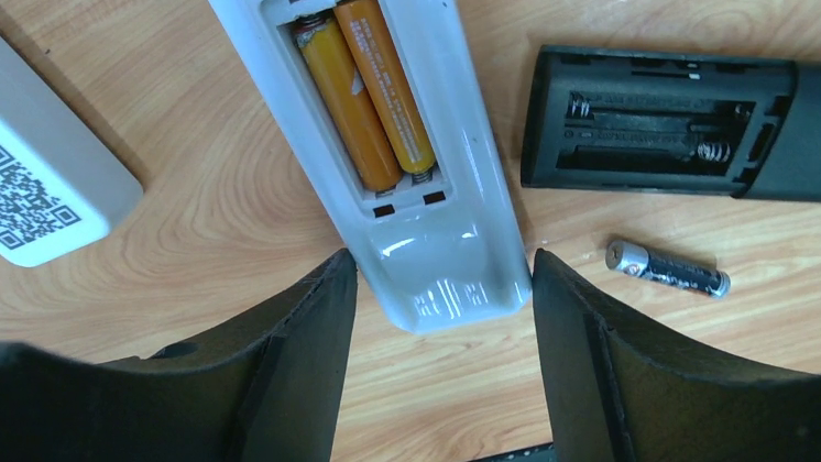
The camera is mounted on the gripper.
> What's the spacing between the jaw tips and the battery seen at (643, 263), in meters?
0.064 m
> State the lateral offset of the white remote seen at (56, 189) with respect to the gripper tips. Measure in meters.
0.096 m left
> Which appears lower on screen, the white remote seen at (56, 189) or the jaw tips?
the jaw tips
